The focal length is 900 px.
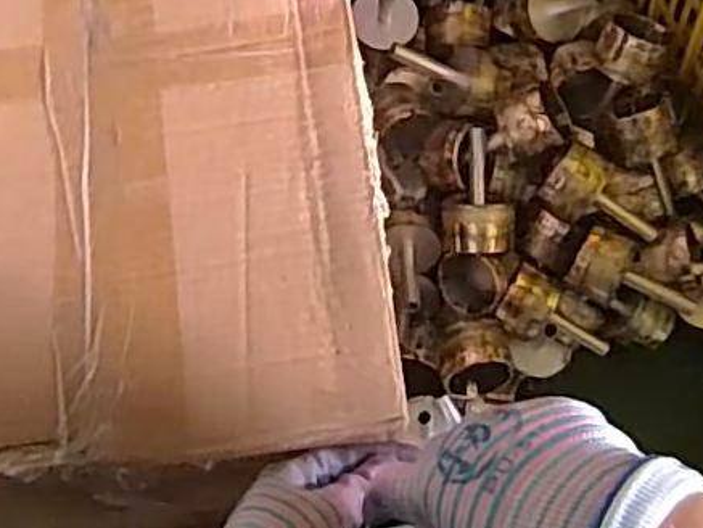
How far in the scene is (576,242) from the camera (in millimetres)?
796

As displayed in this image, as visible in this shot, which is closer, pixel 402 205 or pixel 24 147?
pixel 24 147

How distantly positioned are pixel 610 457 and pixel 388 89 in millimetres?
555

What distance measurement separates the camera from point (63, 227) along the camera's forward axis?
576mm

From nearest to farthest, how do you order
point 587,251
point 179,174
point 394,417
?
point 394,417
point 179,174
point 587,251

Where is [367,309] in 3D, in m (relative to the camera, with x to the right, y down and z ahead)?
(0.010, 0.027, 0.533)

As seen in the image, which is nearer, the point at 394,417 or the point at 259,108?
the point at 394,417

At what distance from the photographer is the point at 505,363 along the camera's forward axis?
77.8cm

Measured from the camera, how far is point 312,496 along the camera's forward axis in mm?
486

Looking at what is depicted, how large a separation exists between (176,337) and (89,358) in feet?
0.171

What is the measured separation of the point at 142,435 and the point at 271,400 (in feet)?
0.248

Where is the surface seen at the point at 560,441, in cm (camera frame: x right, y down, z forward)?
(8.1, 6.9, 34.5)

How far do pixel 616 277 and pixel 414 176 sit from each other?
0.213 metres

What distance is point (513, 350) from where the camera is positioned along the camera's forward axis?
2.677ft

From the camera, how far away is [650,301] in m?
0.819

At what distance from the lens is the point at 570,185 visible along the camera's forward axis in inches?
29.62

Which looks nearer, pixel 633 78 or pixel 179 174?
pixel 179 174

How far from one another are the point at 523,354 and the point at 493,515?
49.8 centimetres

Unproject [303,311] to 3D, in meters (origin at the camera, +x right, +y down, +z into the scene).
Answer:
(-0.029, 0.028, 0.540)

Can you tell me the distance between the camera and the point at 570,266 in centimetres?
80.2

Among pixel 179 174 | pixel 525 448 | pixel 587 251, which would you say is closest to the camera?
pixel 525 448

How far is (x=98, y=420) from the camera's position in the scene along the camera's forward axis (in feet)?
1.724

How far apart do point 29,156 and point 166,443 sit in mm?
217
